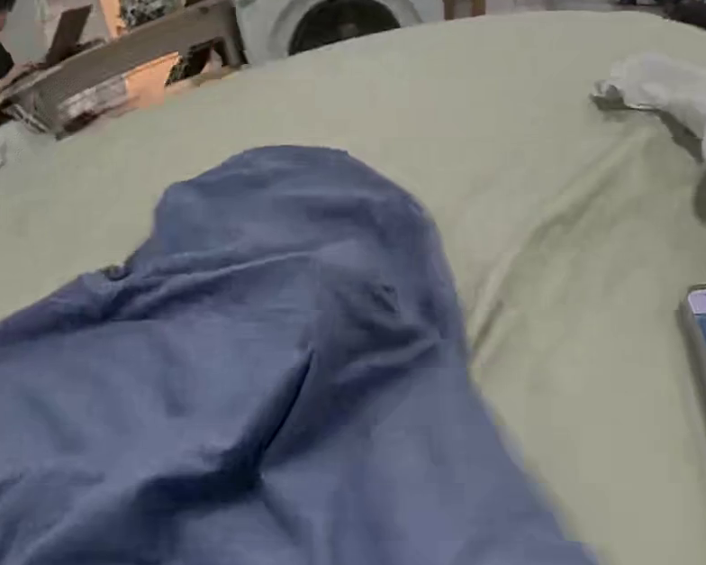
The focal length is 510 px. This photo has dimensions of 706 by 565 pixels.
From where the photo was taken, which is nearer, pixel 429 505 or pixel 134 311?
pixel 429 505

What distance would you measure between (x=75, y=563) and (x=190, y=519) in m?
0.067

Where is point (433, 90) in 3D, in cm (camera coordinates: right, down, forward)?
(7.5, -20.2, 51.6)

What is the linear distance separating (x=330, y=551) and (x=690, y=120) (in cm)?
35.3

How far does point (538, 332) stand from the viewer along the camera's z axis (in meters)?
0.203

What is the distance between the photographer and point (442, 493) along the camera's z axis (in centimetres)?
17.8

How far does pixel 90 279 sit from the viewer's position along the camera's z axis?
321 mm

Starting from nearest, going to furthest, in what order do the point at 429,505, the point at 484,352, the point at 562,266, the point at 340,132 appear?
1. the point at 429,505
2. the point at 484,352
3. the point at 562,266
4. the point at 340,132

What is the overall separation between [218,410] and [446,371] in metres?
0.113

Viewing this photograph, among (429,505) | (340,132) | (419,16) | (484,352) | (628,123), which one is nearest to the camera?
(429,505)

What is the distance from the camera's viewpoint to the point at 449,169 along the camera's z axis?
34.5cm

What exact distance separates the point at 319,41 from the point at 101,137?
0.877 meters

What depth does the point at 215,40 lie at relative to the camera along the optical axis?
1.656m

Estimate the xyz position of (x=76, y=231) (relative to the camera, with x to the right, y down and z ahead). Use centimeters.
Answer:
(-27.2, -5.7, 46.5)

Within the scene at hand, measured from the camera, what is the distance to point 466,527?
0.534ft

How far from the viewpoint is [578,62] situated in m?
0.539

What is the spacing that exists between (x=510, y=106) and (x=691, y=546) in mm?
397

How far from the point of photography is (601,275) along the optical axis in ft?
0.722

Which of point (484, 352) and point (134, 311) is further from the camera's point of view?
point (134, 311)

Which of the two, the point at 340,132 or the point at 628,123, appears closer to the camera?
the point at 628,123

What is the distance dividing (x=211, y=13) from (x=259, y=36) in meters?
0.221

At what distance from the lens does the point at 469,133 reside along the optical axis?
1.292 feet

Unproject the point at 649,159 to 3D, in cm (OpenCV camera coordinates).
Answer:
(19.0, -8.9, 29.7)
